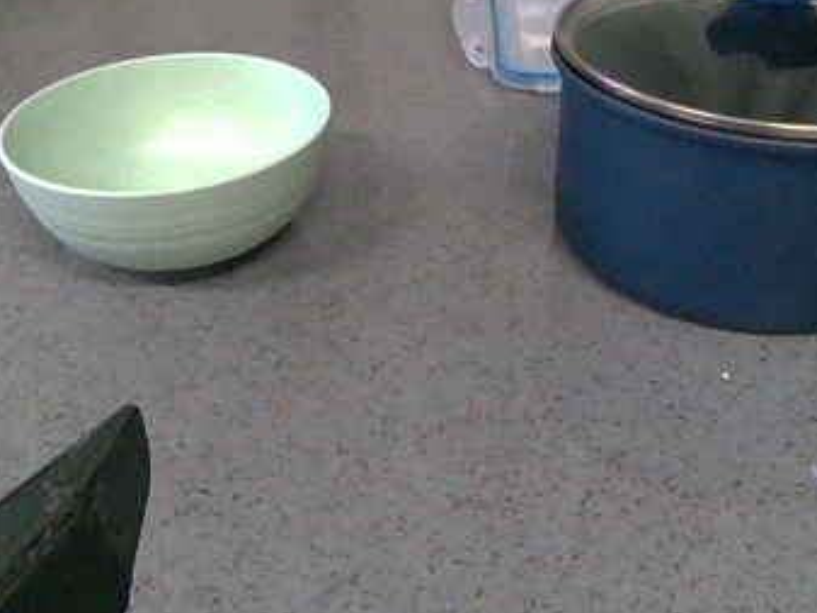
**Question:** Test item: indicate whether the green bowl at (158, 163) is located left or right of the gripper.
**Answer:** left

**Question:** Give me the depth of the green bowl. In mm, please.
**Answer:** about 446 millimetres

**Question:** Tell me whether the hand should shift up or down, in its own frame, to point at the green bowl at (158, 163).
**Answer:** down

